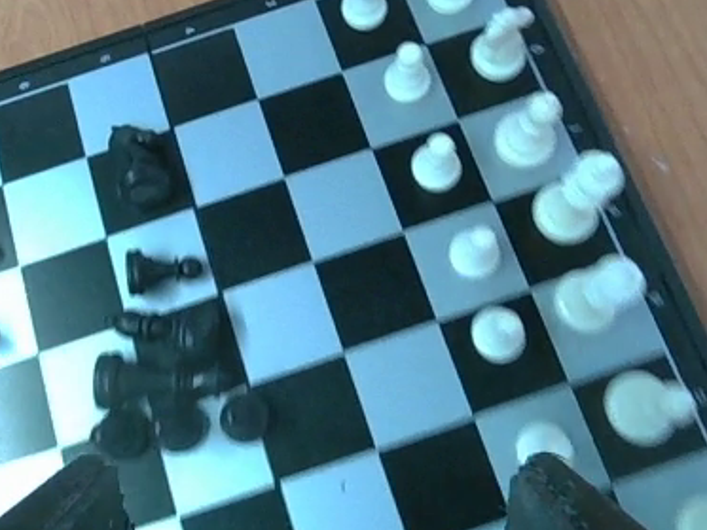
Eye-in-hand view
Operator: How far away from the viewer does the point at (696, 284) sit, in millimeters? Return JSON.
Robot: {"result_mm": 258}
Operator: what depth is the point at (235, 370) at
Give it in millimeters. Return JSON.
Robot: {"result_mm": 238}
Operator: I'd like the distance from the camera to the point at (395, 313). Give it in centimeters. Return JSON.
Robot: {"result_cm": 24.1}
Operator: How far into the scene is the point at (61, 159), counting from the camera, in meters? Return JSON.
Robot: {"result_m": 0.256}
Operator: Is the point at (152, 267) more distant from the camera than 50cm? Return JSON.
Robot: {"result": false}
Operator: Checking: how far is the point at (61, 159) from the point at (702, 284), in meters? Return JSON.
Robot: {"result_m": 0.226}
